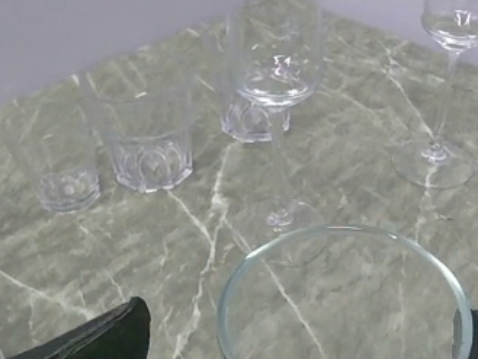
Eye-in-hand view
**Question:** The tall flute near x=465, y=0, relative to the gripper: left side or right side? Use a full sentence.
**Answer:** To bring the tool in line with the tall flute near x=465, y=0, nudge it right.

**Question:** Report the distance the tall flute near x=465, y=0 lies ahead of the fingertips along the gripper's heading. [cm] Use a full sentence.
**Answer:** The fingertips would draw level with the tall flute near x=465, y=0 after a forward move of 31.8 cm.

